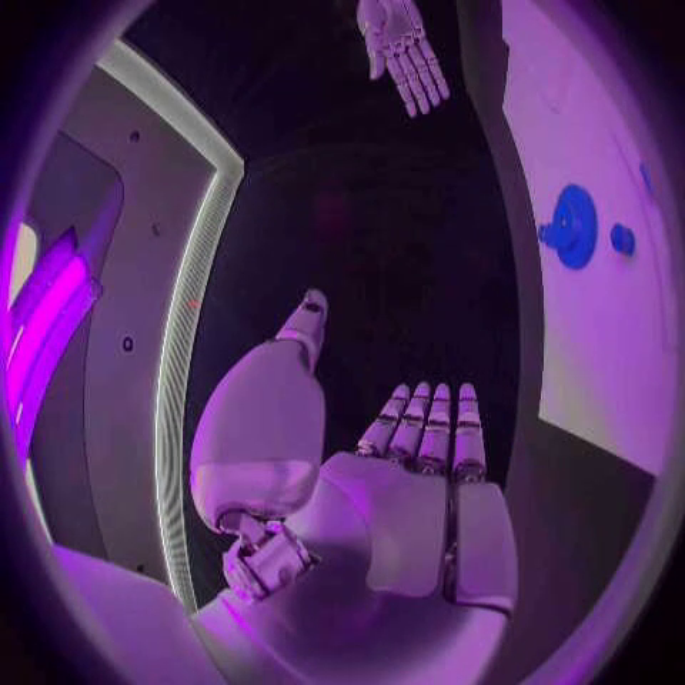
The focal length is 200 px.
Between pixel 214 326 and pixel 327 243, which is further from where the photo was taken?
pixel 214 326

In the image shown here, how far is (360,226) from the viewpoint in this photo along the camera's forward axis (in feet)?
2.143

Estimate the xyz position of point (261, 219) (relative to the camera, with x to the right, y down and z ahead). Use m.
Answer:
(-0.457, -0.542, 0.930)

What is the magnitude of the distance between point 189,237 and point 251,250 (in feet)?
1.999

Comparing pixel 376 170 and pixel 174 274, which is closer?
pixel 376 170

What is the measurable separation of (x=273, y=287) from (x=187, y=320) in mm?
811

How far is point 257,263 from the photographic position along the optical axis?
0.896 metres

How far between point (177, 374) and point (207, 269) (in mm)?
621

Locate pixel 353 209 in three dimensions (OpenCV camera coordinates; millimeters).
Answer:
(32, -402, 667)

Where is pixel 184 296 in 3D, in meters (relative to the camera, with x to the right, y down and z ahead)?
(-1.109, -0.253, 1.057)

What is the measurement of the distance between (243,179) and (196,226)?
1.453ft

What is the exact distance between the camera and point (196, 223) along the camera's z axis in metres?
1.019

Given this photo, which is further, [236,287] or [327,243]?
[236,287]

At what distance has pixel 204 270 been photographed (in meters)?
1.128

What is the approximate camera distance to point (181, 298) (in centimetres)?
104.5

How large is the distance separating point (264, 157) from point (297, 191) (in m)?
0.572

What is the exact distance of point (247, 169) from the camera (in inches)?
44.43

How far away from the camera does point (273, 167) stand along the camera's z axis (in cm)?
95.6

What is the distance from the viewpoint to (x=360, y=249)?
2.143 ft

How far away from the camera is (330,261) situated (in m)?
0.686

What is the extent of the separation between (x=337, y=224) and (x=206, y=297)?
3.479ft
